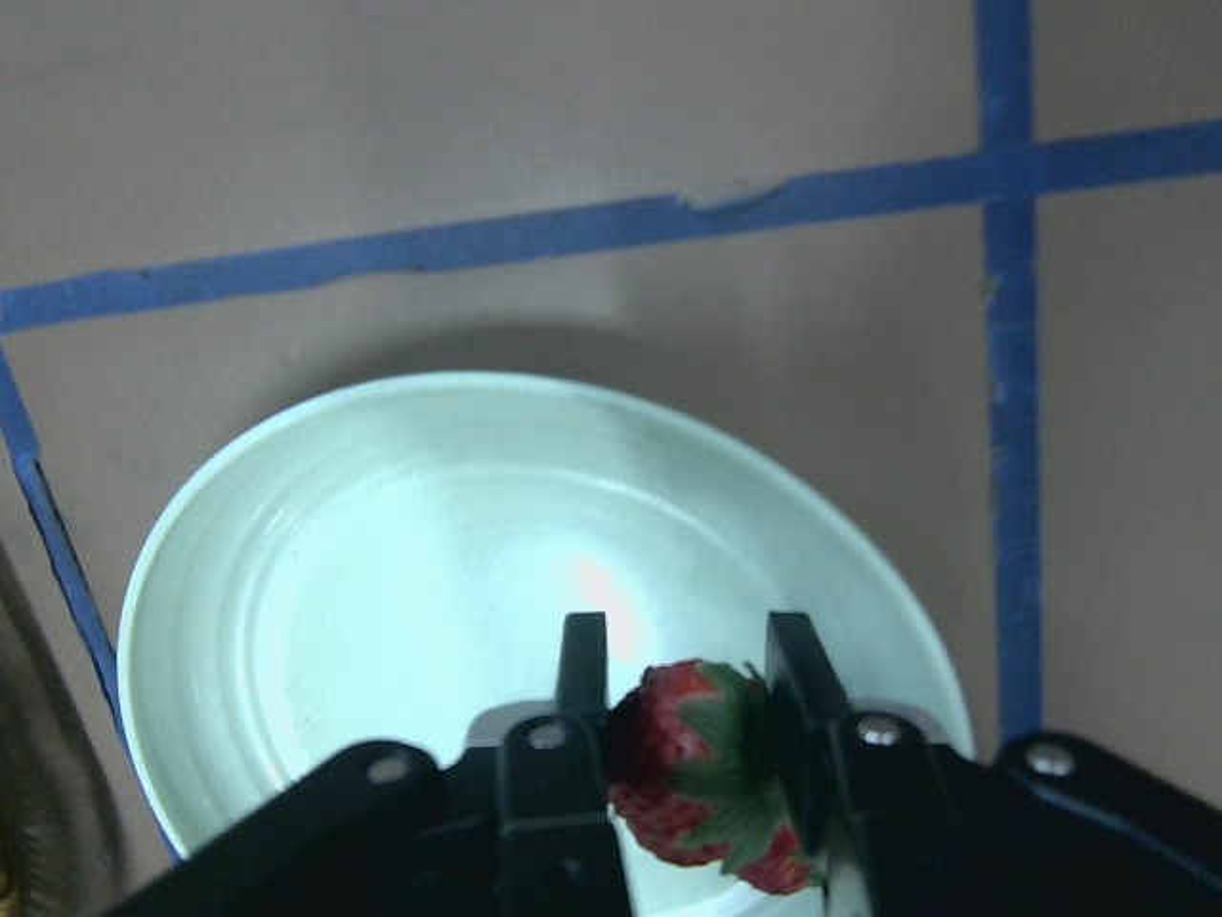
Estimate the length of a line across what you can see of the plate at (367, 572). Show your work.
Actual size: about 16.9 cm
Opposite edges: (120, 637), (868, 540)
Size in pixels = sqrt((868 - 120)^2 + (637 - 540)^2) = 754 px
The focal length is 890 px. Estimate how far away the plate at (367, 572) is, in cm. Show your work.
Distance from the camera = focal length * actual size / size in pixels = 890 * 16.9 / 754 = 19.9 cm
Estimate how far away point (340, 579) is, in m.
0.215
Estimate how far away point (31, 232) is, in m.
0.203
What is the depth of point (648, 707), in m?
0.144
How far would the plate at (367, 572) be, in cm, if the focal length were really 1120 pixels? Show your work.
Distance from the camera = focal length * actual size / size in pixels = 1120 * 16.9 / 754 = 25.1 cm
